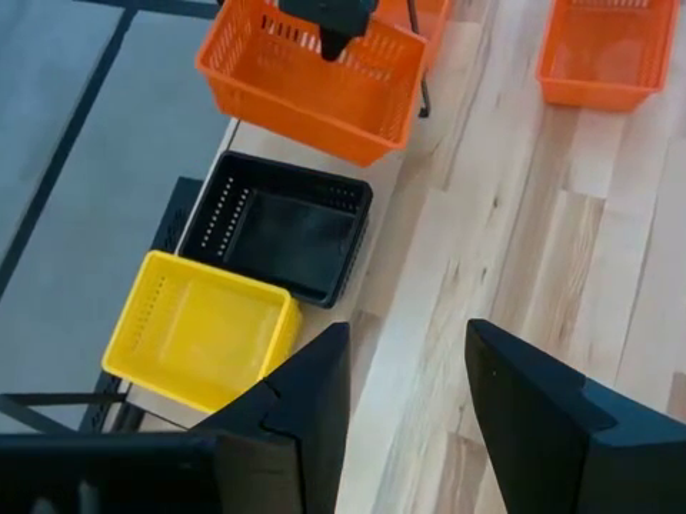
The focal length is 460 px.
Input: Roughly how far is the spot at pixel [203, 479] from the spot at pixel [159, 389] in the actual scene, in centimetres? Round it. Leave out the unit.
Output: 40
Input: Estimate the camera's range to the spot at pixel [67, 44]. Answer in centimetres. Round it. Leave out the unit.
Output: 202
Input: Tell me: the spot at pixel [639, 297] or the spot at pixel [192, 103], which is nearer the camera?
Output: spot at pixel [639, 297]
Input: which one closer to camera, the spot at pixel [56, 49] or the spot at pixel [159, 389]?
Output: spot at pixel [159, 389]
